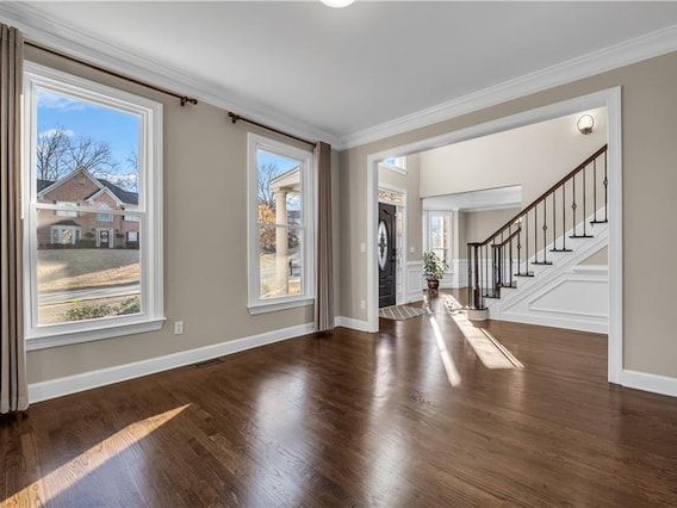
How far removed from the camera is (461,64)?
9.80 ft

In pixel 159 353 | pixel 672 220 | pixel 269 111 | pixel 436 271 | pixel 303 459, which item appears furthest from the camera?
pixel 436 271

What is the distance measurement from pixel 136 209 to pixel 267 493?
262 centimetres

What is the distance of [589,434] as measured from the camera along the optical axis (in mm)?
1989

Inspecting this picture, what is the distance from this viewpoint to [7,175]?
2.25 meters

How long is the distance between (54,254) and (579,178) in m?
6.91

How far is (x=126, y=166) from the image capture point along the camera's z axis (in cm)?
301

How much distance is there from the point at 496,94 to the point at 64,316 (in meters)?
4.38

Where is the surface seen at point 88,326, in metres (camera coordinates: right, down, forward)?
(-2.03, 0.59, 2.73)

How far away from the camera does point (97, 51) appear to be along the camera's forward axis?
2.72m

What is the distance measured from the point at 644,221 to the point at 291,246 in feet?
11.7

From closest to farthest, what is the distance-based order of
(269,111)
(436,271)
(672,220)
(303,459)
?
(303,459) → (672,220) → (269,111) → (436,271)

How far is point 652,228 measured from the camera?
8.49 ft

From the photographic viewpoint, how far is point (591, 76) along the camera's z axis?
2879 millimetres

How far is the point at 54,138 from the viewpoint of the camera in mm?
2611

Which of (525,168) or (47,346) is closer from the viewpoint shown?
(47,346)

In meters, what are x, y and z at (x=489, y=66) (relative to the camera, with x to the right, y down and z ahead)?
(1.36, -1.69, 3.01)

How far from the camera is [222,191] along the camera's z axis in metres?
3.60

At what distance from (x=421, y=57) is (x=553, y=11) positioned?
96 centimetres

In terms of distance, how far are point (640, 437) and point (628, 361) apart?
3.10ft

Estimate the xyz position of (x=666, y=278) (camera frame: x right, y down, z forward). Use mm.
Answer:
(2499, 186, 2526)

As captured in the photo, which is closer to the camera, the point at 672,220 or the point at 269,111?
the point at 672,220

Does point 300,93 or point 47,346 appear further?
point 300,93
